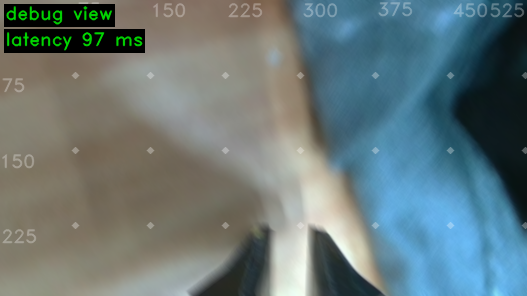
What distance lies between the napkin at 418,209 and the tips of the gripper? I'd put it at 5.6 centimeters.
